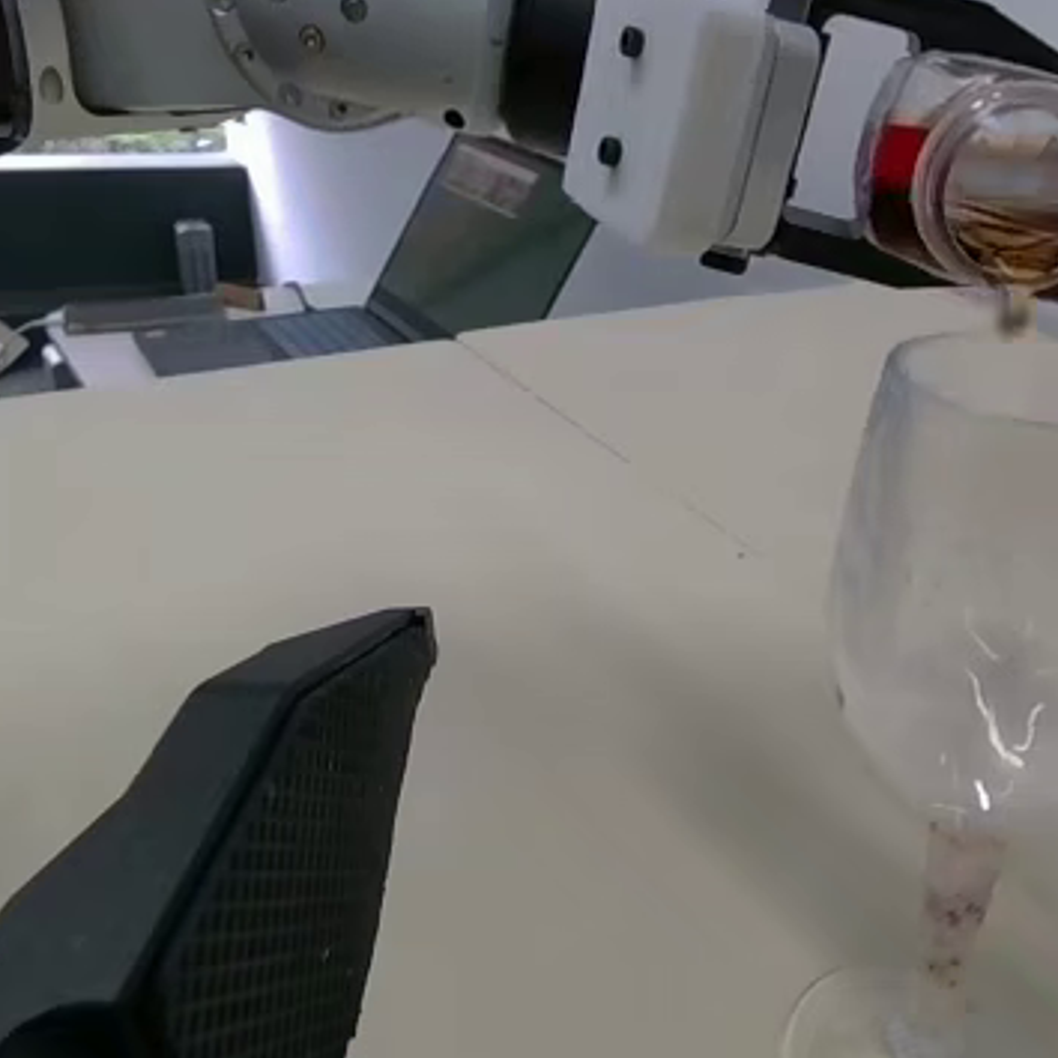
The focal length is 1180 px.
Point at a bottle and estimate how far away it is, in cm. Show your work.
Position in the image: (948, 159)
Opposite edges: (960, 281), (1034, 73)
Apparent size = √((1034 − 960)² + (281 − 73)²) = 221 px
Real size ≈ 3.7 cm
Distance from the camera = focal length × real size ÷ apparent size = 1180 × 3.7 ÷ 221 = 19.8 cm
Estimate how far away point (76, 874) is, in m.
0.062
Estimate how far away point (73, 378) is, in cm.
85.3
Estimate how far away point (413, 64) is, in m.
0.257
